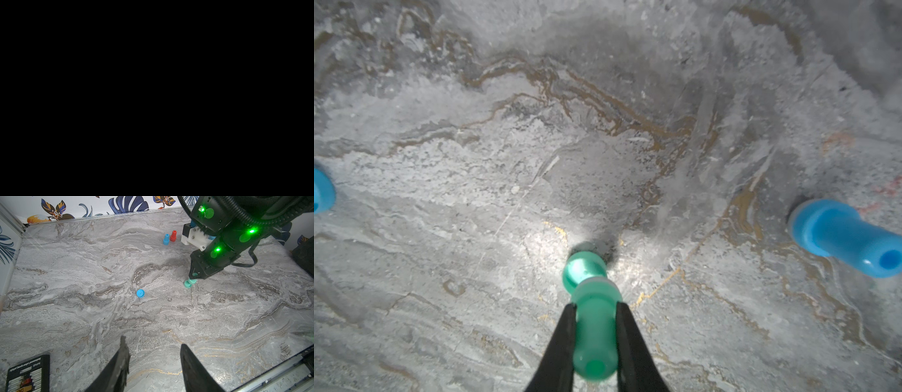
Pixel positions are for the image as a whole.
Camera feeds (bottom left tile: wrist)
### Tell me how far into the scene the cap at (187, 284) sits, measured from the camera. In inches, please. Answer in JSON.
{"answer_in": 15.1}

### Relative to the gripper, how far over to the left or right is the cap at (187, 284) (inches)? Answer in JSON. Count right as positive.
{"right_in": 4.6}

